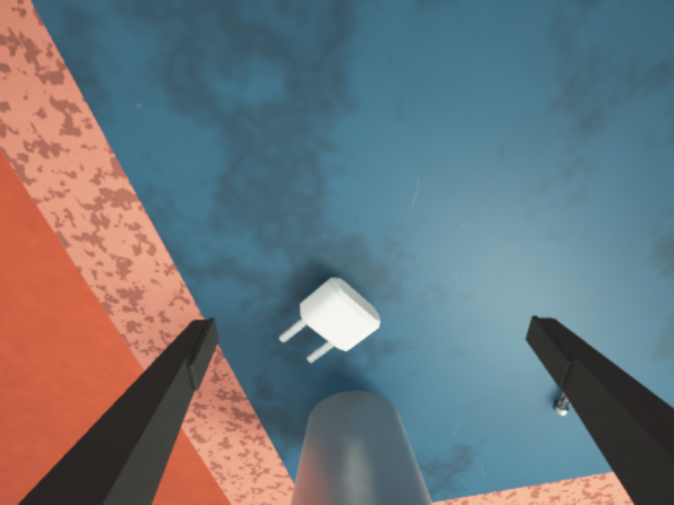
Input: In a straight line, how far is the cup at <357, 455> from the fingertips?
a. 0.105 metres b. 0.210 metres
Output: a.
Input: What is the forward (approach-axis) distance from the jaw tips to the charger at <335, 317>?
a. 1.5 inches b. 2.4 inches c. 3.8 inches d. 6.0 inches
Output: b.
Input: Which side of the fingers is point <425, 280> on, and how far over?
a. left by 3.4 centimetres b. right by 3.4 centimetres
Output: b.
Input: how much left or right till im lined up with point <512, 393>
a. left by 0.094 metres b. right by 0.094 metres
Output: b.
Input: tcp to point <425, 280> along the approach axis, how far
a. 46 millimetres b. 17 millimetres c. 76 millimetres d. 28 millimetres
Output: c.
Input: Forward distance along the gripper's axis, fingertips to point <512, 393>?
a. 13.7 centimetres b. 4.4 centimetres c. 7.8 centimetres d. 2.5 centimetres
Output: c.
